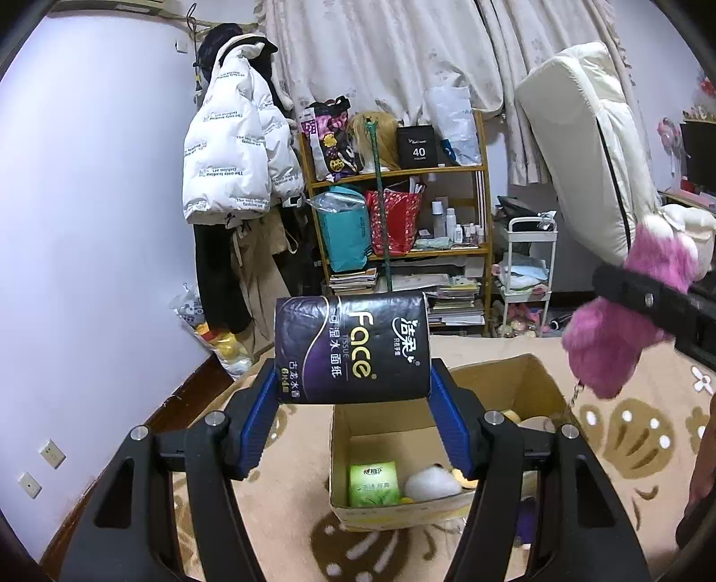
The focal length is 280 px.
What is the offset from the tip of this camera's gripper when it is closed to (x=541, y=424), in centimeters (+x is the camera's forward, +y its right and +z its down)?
(7.1, 18.3, 9.4)

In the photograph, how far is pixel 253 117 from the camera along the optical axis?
735 mm

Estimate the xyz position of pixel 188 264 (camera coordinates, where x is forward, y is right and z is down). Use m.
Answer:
(1.082, -0.748, -0.126)

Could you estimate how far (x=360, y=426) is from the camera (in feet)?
1.077

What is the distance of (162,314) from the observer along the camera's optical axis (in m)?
0.955

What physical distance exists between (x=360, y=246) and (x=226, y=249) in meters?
0.523

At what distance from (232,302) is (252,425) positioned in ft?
3.435

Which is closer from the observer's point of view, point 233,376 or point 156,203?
point 156,203

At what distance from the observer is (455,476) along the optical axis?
23.3 cm

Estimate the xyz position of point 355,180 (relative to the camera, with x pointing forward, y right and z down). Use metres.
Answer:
(0.985, 0.003, -0.424)

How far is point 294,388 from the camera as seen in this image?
0.337 ft

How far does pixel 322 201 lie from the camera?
99.3cm

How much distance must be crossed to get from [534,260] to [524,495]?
99.7cm

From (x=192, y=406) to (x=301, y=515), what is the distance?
3.583 ft

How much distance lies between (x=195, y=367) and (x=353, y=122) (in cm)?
127.9

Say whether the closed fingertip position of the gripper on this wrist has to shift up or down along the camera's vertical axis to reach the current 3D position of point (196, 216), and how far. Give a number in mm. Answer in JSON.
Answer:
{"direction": "up", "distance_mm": 254}

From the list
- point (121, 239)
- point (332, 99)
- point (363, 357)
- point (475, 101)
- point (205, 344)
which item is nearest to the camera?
point (363, 357)

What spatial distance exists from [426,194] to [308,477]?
3.994 feet

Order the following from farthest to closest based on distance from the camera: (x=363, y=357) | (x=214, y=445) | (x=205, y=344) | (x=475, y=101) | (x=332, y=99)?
(x=205, y=344) > (x=332, y=99) > (x=475, y=101) > (x=363, y=357) > (x=214, y=445)

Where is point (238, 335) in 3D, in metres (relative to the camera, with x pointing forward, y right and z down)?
(1.093, -0.491, 0.181)

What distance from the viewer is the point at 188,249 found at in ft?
3.542

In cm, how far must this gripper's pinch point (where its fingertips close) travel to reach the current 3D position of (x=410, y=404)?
21.7

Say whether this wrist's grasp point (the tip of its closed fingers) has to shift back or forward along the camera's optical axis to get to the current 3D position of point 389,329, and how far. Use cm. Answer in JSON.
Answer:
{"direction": "back", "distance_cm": 2.3}

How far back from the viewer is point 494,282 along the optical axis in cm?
101.1

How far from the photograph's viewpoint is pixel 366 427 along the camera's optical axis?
0.330 m

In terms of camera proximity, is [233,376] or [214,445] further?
[233,376]

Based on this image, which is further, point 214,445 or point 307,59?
point 307,59
